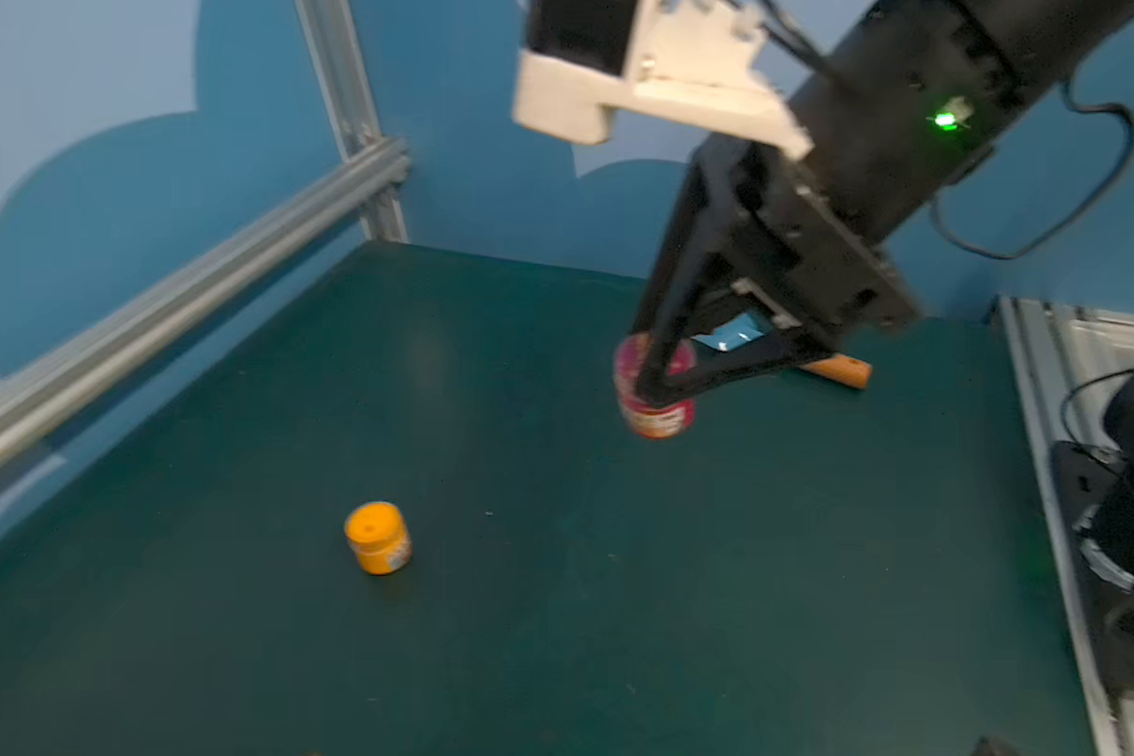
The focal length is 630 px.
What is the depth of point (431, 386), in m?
0.55
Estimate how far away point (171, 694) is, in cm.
35.8
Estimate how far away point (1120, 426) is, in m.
0.37
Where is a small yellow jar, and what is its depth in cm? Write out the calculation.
Pixel: (374, 525)
Edges: (364, 504), (394, 570)
Apparent span = √((394 - 364)² + (570 - 504)²) = 72 px
Actual span ≈ 4.4 cm
Depth = focal length × actual span / apparent span = 630 × 4.4 / 72 = 38.5 cm
